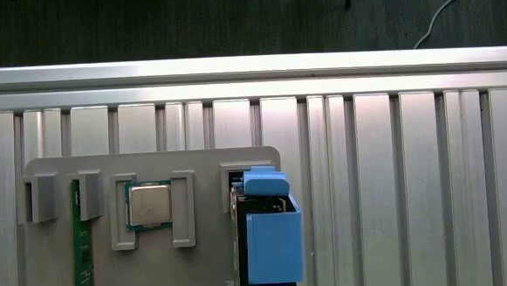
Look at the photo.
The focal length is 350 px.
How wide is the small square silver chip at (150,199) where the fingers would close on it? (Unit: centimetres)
Looks like 3.0 cm.

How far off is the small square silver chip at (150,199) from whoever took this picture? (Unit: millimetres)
Close to 265 mm.

